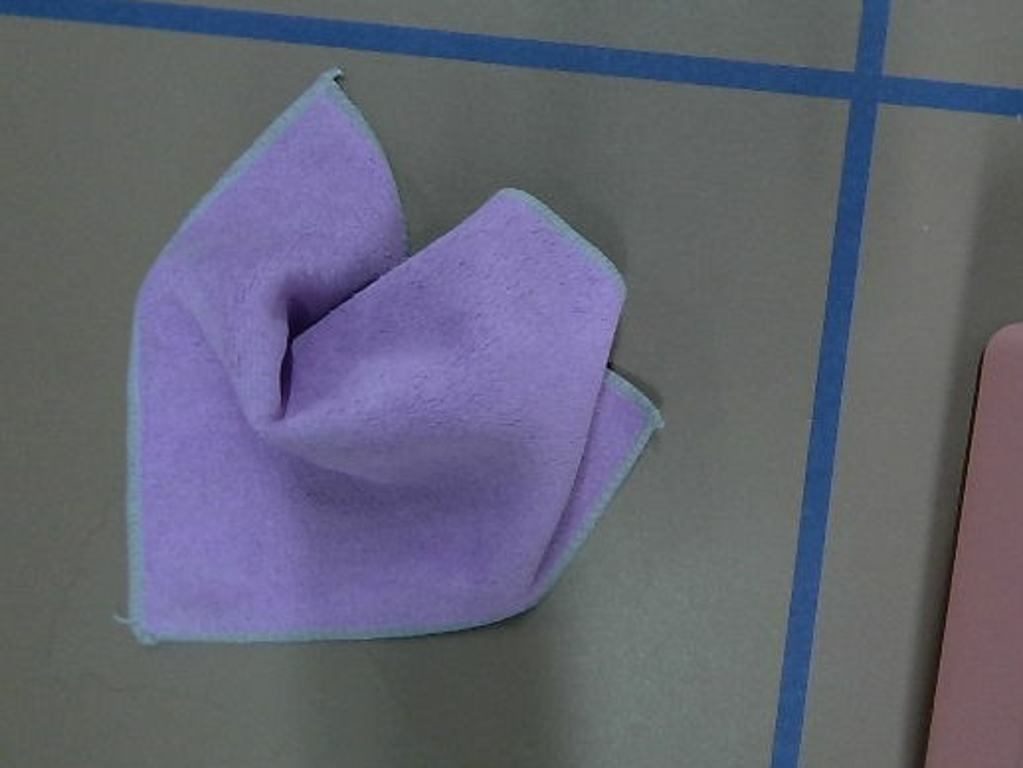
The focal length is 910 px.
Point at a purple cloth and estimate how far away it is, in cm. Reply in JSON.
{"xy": [384, 438], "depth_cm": 28.3}
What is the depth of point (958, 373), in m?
0.34
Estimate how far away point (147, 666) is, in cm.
35.1
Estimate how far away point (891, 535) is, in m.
0.34
